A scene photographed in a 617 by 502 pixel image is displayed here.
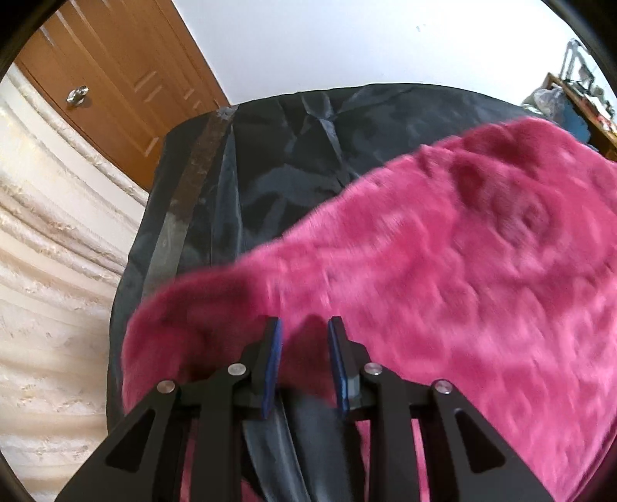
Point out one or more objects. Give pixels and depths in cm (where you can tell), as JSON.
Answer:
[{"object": "wooden door", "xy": [116, 77]}, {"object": "fluffy magenta garment", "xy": [462, 278], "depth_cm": 14.2}]

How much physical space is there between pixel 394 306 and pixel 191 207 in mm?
226

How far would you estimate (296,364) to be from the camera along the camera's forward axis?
0.139 metres

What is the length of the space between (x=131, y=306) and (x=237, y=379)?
0.215 m

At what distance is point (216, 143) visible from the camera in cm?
27.2

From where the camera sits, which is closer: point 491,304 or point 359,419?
point 359,419

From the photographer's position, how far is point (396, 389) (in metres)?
0.067

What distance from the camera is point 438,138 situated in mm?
202

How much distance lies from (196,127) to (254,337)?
0.342m

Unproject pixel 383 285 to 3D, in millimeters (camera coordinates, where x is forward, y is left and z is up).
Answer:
(147, -51, -15)

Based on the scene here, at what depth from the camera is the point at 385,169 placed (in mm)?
183

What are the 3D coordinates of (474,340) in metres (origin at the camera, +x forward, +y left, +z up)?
(0.124, -0.115, -0.053)

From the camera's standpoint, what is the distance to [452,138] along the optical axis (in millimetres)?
171

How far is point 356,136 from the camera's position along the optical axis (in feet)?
0.731

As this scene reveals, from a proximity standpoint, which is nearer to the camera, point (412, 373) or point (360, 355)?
point (360, 355)

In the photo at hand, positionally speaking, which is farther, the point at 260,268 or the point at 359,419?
the point at 260,268

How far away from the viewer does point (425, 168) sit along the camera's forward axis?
6.90 inches

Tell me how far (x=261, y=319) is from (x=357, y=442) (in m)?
0.110
